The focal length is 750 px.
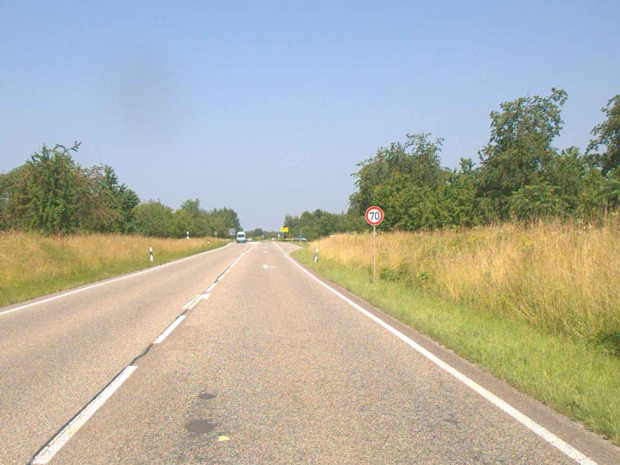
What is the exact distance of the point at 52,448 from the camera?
5516 mm

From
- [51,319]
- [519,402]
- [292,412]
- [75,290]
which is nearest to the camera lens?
[292,412]

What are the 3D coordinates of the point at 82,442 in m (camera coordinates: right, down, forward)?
(-1.77, 1.56, 5.74)

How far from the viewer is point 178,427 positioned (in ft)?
20.6

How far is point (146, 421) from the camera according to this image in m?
6.43

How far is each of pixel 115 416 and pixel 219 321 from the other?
7.75 metres

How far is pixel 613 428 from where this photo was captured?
6.21m

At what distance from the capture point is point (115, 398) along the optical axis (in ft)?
24.0

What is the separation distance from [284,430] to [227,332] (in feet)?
21.1

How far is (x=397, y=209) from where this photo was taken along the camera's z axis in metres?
73.9

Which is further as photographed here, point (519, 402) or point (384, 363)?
point (384, 363)

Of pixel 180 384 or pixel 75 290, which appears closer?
pixel 180 384

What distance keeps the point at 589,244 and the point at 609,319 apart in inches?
165

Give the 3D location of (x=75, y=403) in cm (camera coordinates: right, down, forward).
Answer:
(-225, 157, 707)

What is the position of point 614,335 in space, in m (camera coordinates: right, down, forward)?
(4.09, 1.32, 10.30)

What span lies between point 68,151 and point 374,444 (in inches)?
2704

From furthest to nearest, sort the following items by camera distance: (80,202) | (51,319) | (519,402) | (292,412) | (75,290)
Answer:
(80,202), (75,290), (51,319), (519,402), (292,412)

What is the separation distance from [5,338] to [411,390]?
699 centimetres

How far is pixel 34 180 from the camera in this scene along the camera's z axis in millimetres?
62717

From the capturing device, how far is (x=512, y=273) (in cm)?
1557

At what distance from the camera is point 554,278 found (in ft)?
44.3

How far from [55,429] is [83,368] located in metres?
3.11

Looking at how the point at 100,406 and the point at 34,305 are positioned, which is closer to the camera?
the point at 100,406
